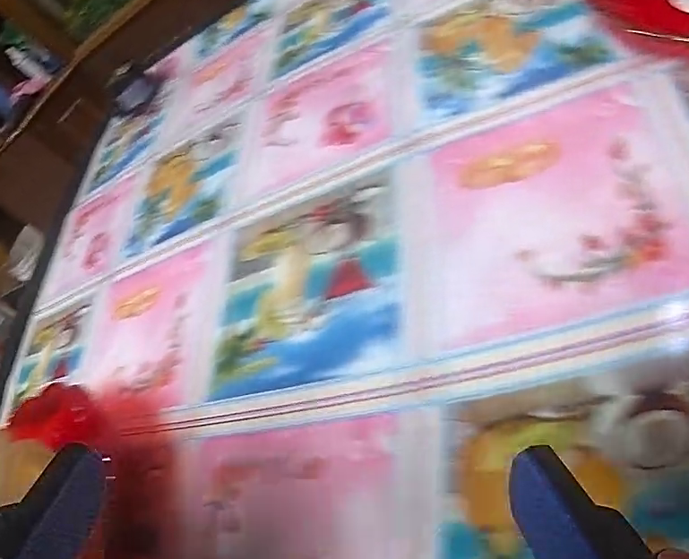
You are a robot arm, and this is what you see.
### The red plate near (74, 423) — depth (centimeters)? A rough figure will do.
~30 cm

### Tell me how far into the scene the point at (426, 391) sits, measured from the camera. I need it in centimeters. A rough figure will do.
~24 cm

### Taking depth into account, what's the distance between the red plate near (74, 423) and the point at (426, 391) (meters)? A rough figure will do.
~0.21 m

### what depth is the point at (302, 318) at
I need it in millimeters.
~304 mm

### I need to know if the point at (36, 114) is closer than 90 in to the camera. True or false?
True

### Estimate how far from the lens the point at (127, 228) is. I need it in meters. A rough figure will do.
~0.49 m

